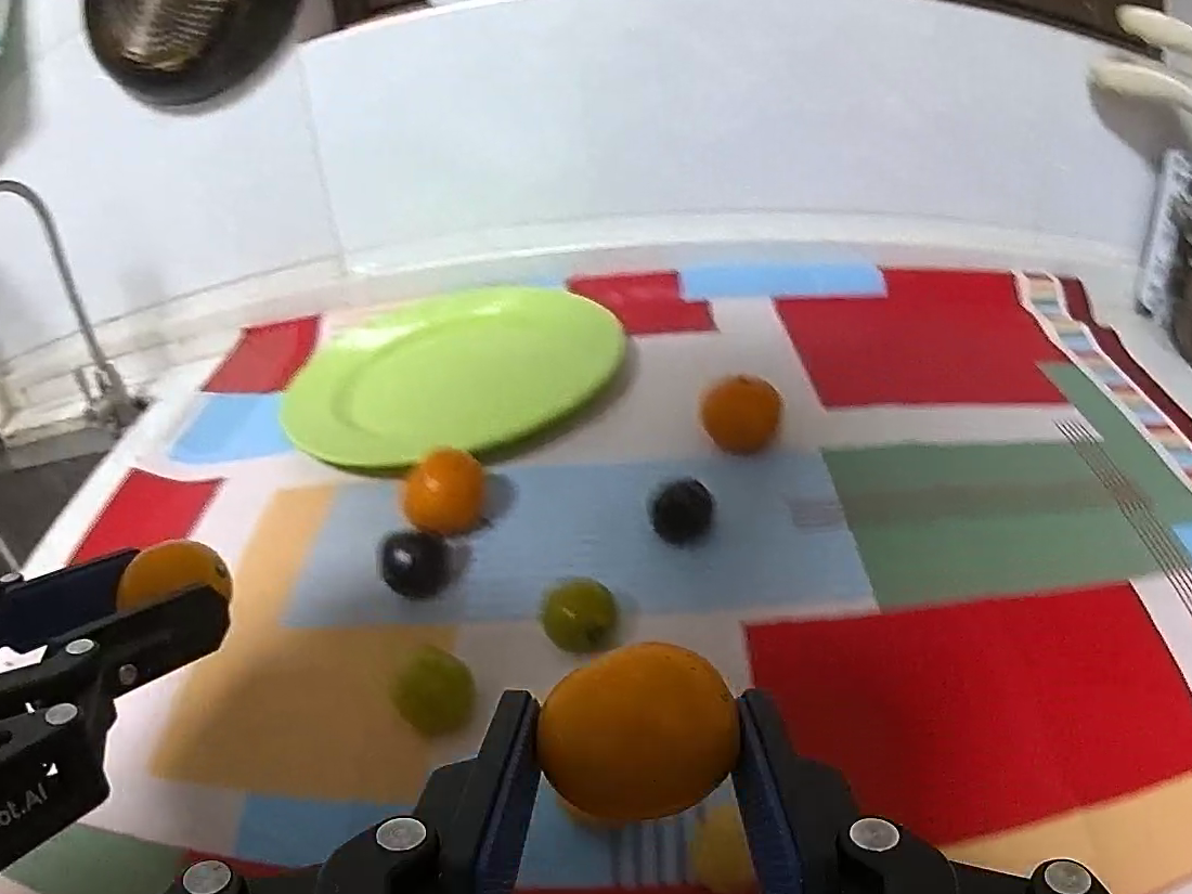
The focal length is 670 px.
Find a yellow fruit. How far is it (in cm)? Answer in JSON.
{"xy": [639, 734], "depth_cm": 10.3}
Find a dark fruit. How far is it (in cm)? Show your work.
Pixel: (411, 558)
Edge pixels: (414, 531), (414, 598)
Apparent size = 598 - 531 = 67 px
Real size ≈ 2.7 cm
Distance = focal length × real size / apparent size = 670 × 2.7 / 67 = 27.0 cm
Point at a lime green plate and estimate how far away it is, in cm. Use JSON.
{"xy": [471, 372], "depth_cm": 40.8}
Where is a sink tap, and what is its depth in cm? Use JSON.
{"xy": [111, 402], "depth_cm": 43.5}
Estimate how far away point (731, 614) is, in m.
0.255
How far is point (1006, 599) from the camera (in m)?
0.247
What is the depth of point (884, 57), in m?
0.374
